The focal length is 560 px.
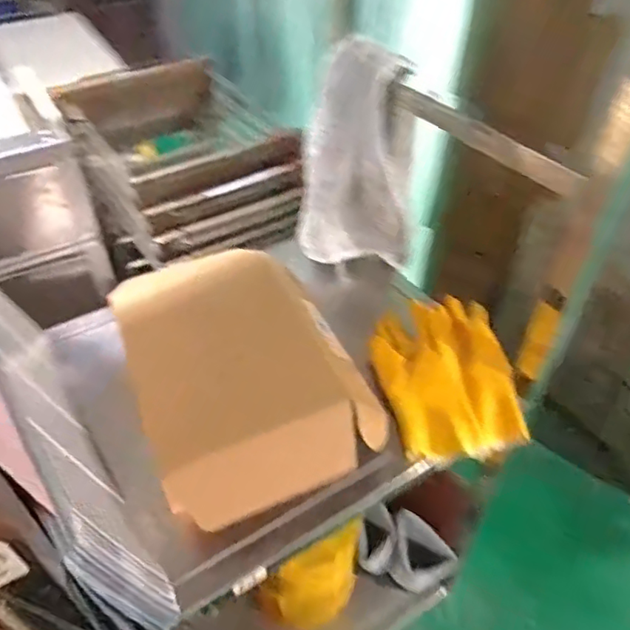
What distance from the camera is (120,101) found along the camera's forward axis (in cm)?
152.4

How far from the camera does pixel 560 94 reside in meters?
1.396

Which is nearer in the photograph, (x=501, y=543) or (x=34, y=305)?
(x=34, y=305)

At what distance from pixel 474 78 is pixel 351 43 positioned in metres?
0.783

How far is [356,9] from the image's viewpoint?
170.2 centimetres

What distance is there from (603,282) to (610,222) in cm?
17.0

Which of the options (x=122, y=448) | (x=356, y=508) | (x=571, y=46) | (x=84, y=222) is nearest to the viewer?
(x=356, y=508)

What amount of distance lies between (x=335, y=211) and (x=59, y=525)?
67.4cm

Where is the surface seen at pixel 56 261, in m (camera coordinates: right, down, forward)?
(-0.458, -0.095, 0.984)

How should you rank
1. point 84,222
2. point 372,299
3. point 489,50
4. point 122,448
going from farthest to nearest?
point 489,50
point 372,299
point 84,222
point 122,448

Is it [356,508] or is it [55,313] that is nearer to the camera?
[356,508]

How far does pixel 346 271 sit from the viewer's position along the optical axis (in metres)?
1.139

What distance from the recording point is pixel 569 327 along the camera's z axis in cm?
153.8

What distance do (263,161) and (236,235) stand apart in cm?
16.5

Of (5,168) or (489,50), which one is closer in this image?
(5,168)

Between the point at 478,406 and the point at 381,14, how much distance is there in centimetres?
133.1

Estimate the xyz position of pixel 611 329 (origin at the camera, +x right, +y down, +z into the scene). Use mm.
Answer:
(776, 38, 1454)

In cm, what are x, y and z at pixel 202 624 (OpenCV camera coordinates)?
(-23.5, 64.6, 115.9)

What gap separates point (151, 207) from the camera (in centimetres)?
109.2

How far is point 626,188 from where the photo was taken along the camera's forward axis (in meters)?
1.331

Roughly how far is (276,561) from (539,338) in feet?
1.534

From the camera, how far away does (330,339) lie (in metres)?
0.874

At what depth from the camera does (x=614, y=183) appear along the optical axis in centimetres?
134.1
